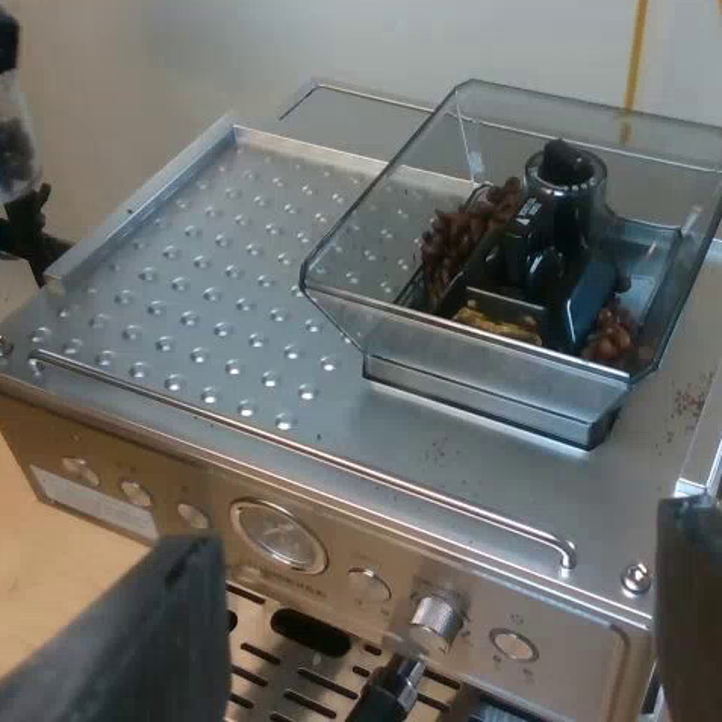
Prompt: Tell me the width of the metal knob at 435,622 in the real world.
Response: 1.8 centimetres

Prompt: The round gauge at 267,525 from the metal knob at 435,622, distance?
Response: 8.0 centimetres

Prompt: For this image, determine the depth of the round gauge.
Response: 38.0 centimetres

